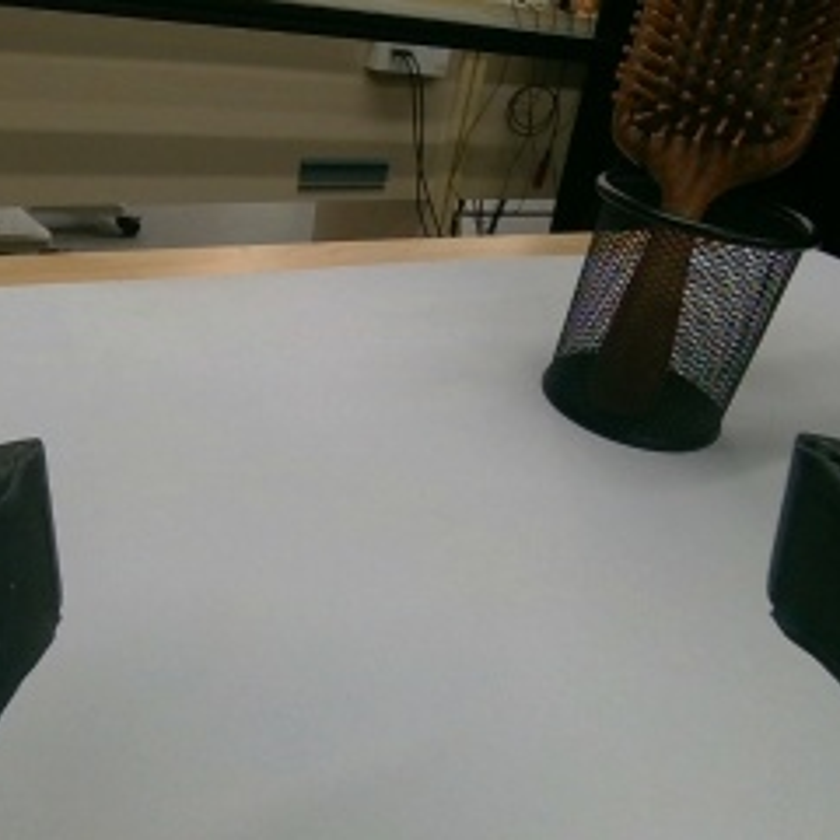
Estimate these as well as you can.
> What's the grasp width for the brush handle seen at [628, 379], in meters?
0.023
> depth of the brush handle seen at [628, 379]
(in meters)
0.320
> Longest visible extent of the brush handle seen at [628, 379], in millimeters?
79
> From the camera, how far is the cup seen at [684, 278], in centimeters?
29.3
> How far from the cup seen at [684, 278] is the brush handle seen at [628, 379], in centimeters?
4.8
